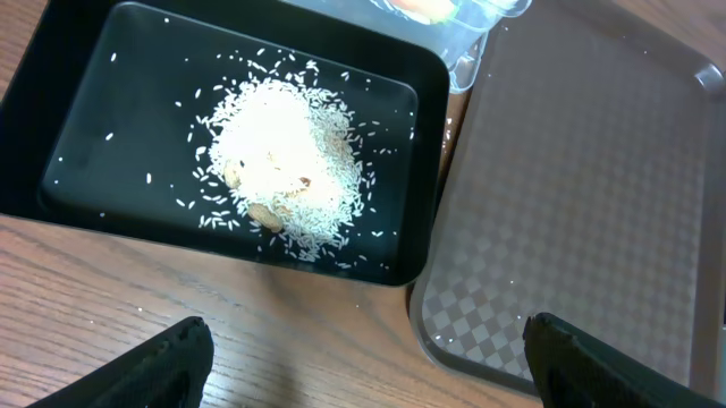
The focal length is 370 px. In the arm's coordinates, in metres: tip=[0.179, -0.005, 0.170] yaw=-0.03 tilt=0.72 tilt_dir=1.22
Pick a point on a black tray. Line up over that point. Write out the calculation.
Black tray: pixel (103, 136)
Going straight down, the gripper lands at: (296, 303)
Gap right in the image ≈ -0.139 m
Gap up in the image ≈ 0.113 m
Image right, in the arm's axes = (cos(yaw), sin(yaw)) = (cos(-0.03), sin(-0.03)) = (1.000, -0.030)
Image up, in the arm's axes = (-sin(yaw), cos(yaw)) = (0.030, 1.000)
Move = gap right × image right + gap up × image up = -0.139 × (1.000, -0.030) + 0.113 × (0.030, 1.000) = (-0.136, 0.117) m
Goal = tip + move = (0.179, -0.005) + (-0.136, 0.117) = (0.043, 0.112) m
Distance to move = √((-0.136)² + 0.117²) = 0.179 m
Lined up to begin with (within 0.02 m)? 0.179 ≥ 0.02, so no
